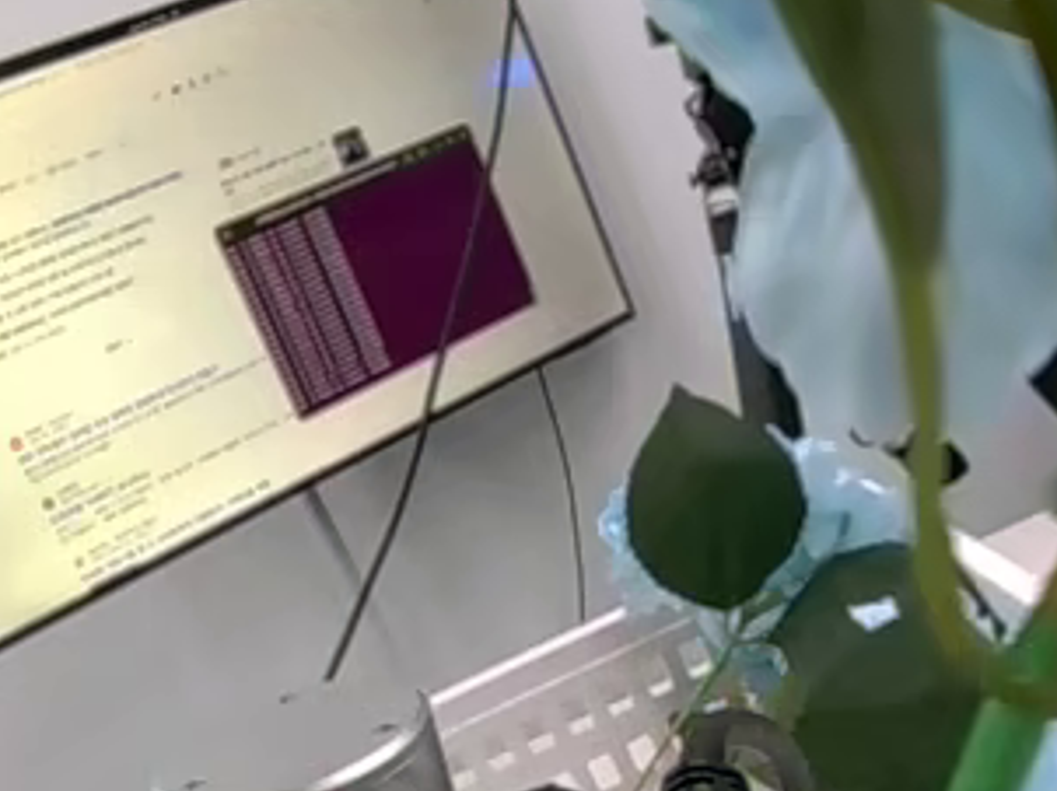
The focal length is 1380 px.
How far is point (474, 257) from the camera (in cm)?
198.9
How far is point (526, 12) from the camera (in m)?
2.02
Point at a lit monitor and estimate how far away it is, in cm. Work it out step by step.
Position in the image: (166, 278)
Opposite edges: (81, 37), (243, 518)
Size in pixels = sqrt((243 - 81)^2 + (518 - 37)^2) = 508 px
Physical size ≈ 63.4 cm
Depth = focal length * physical size / size in pixels = 1380 * 63.4 / 508 = 172.2 cm
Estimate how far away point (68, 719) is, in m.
2.33
